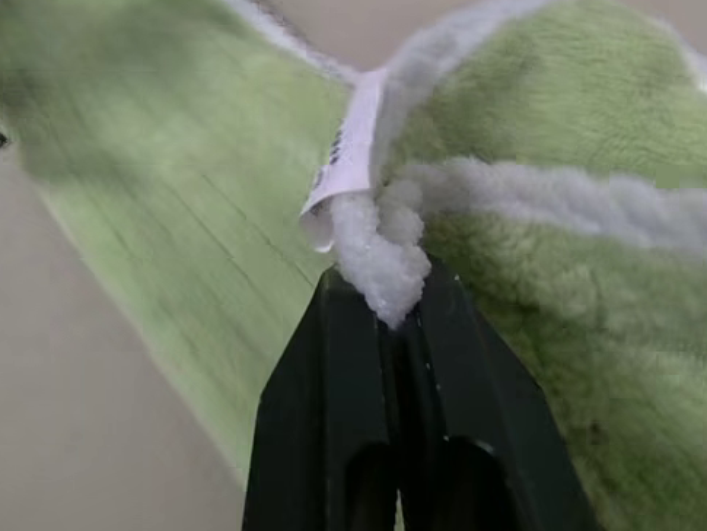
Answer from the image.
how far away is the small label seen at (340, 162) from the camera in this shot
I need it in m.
About 0.091 meters.
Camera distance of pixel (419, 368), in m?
The depth is 0.068 meters.
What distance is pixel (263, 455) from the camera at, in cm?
Depth: 6.1 centimeters.
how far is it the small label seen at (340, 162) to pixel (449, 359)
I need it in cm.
Roughly 3.8 centimeters in a straight line.
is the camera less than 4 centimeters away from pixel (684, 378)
No.
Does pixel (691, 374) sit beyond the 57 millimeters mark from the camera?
Yes.
